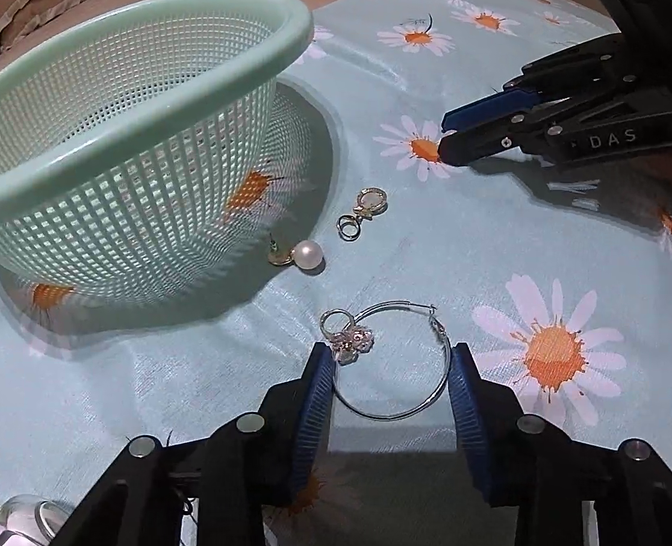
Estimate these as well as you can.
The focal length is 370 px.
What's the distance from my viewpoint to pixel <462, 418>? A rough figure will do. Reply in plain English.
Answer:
Along the camera's viewing axis, pixel <462, 418> is 4 in out.
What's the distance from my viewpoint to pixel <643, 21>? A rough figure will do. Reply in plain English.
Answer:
Along the camera's viewing axis, pixel <643, 21> is 3 in out.
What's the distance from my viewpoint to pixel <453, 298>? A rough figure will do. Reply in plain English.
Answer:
Along the camera's viewing axis, pixel <453, 298> is 5 in out.
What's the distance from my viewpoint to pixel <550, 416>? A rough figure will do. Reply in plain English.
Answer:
Along the camera's viewing axis, pixel <550, 416> is 4 in out.
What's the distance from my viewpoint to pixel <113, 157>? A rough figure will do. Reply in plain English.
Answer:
Along the camera's viewing axis, pixel <113, 157> is 3 in out.
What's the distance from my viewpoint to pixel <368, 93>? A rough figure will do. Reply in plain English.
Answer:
Along the camera's viewing axis, pixel <368, 93> is 8 in out.
